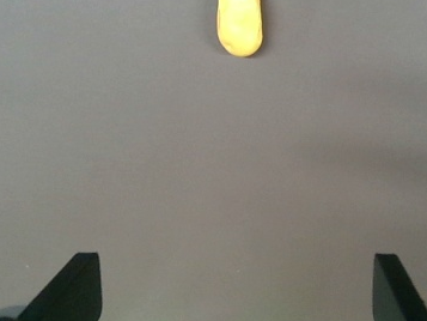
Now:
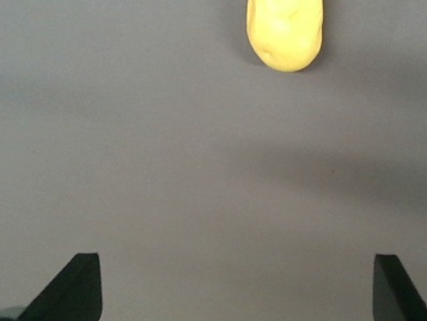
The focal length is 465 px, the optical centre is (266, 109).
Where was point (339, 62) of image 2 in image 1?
[275, 50]
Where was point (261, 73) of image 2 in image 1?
[227, 58]
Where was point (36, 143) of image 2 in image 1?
[86, 108]
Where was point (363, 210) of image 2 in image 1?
[296, 144]
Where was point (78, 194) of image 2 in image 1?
[113, 141]
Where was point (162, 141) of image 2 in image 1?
[166, 104]
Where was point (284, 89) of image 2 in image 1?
[242, 68]
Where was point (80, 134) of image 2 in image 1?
[114, 102]
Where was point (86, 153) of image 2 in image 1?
[118, 114]
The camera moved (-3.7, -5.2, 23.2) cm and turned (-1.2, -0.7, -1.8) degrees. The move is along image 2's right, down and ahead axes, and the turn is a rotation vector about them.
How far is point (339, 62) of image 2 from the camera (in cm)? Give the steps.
Match in image 1: (275, 50)
Lens distortion: small
With the camera's turn undone = (275, 50) rotated by (1.2, 0.7, 1.8) degrees = (283, 40)
Parallax in x = 283 - 339 = -56 px
Pixels from centre = 283 - 266 = 17 px
Depth = (focal length * move right - pixels from centre * move ahead) / parallax = (465 * (-3.7) - 17 * 23.2) / (-56) = (-1720.5 - 394.4) / (-56) = -2114.9 / (-56) = 37.8 cm
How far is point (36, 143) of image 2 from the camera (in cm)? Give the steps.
Match in image 1: (86, 108)
Lens distortion: small
With the camera's turn undone = (86, 108) rotated by (1.2, 0.7, 1.8) degrees = (93, 93)
Parallax in x = 93 - 36 = 57 px
Pixels from centre = 93 - 266 = -173 px
Depth = (focal length * move right - pixels from centre * move ahead) / parallax = (465 * (-3.7) - (-173) * 23.2) / 57 = (-1720.5 - (-4013.6)) / 57 = 2293.1 / 57 = 40.2 cm
